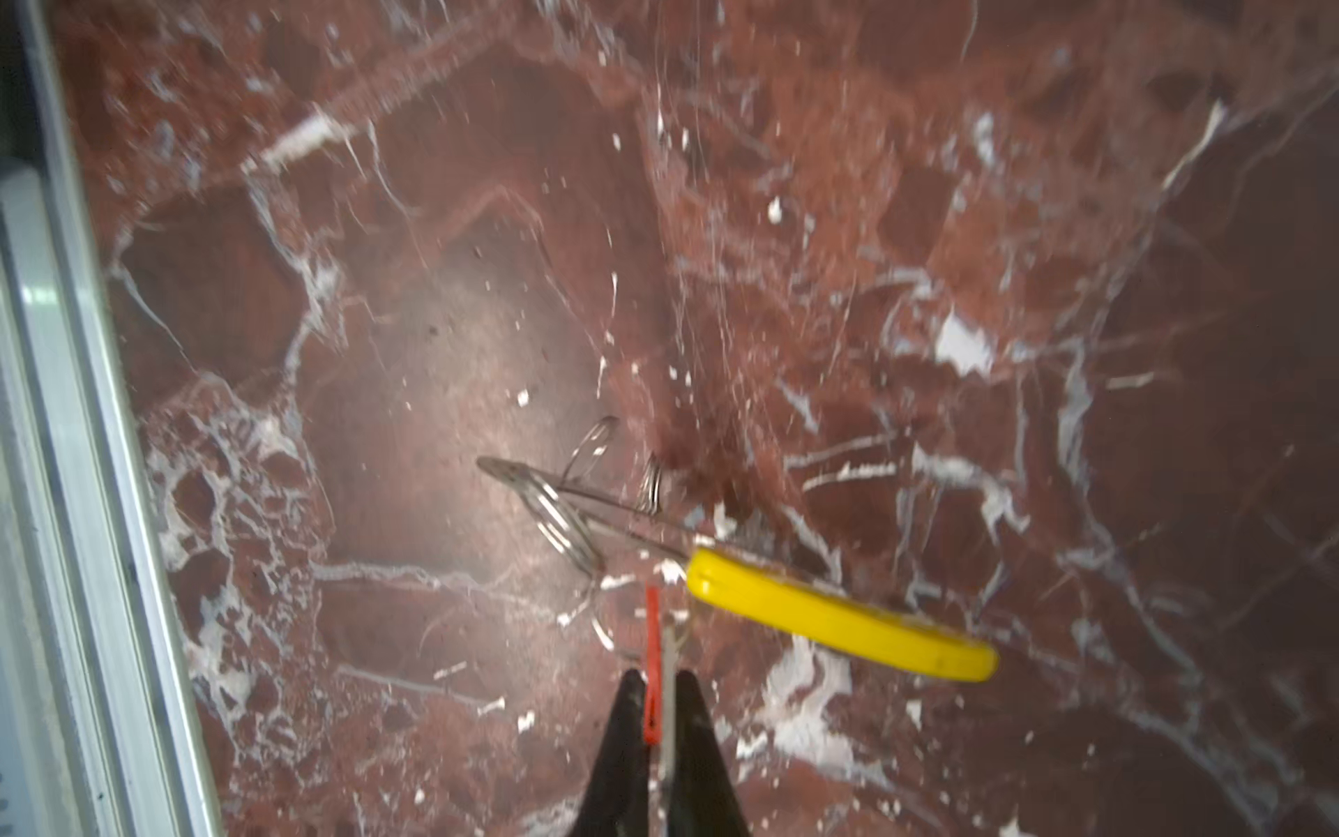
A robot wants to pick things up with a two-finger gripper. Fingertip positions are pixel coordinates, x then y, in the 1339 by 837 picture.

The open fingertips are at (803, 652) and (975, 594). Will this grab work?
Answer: Yes

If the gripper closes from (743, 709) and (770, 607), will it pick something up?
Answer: No

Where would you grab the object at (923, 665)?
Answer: [[817, 645], [846, 541]]

